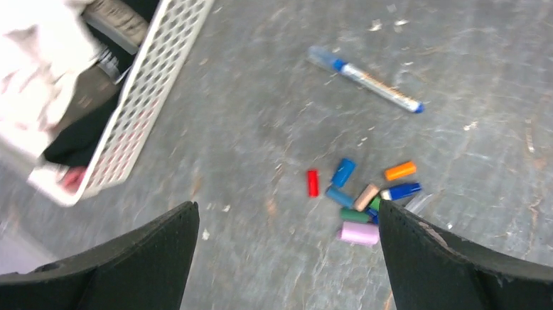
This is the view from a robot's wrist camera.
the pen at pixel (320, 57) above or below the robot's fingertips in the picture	above
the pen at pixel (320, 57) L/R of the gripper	right
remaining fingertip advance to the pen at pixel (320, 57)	9 in
